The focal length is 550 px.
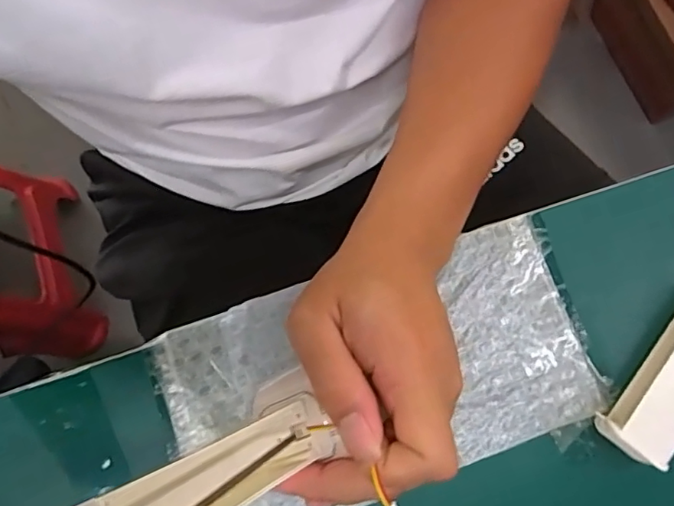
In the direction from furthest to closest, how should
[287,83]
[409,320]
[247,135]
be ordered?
1. [247,135]
2. [287,83]
3. [409,320]

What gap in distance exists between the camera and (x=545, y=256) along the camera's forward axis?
1.019 feet

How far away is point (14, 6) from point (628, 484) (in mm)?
368

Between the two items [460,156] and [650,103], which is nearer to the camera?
[460,156]

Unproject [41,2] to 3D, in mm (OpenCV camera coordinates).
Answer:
(-113, -97, 230)

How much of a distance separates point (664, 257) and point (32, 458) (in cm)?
37.7

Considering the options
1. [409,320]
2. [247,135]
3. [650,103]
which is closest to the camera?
[409,320]

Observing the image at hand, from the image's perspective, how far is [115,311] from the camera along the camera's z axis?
1.107m

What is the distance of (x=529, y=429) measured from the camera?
0.291 metres

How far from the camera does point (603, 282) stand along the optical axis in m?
0.327

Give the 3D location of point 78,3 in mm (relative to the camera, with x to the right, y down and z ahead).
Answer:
(-102, -99, 235)

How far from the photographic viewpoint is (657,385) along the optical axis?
0.271 metres

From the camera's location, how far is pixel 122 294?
470 millimetres

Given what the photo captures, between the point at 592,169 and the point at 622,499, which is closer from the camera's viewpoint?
the point at 622,499

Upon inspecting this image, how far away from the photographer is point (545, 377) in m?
0.294

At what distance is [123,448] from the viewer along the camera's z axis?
1.023 ft

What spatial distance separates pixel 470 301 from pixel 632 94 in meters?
1.021

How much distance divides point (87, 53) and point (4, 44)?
30mm

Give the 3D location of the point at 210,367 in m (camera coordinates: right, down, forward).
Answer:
(-0.068, 0.064, 0.314)

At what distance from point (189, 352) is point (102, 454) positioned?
0.069 meters

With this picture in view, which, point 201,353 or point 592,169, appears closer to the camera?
point 201,353

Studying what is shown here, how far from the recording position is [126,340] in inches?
43.04

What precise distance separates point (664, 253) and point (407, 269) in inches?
7.45
